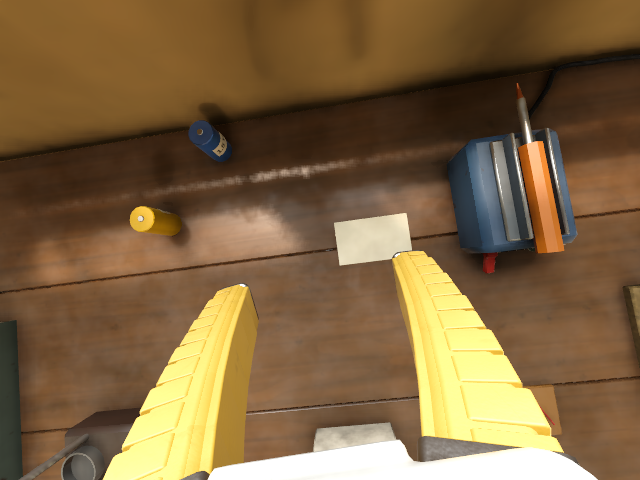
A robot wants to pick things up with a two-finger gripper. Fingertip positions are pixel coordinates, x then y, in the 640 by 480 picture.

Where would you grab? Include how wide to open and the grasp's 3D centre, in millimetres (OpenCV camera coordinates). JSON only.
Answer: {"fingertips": [[185, 144], [239, 141]], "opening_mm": 77, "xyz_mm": [-146, -131, 360]}

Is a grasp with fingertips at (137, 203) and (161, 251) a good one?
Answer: Yes

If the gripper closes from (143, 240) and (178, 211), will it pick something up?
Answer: Yes

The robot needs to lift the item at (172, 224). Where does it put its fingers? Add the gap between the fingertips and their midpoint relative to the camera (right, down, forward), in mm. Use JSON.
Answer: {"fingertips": [[153, 241], [162, 202]], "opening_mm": 54, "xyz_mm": [-219, -24, 358]}

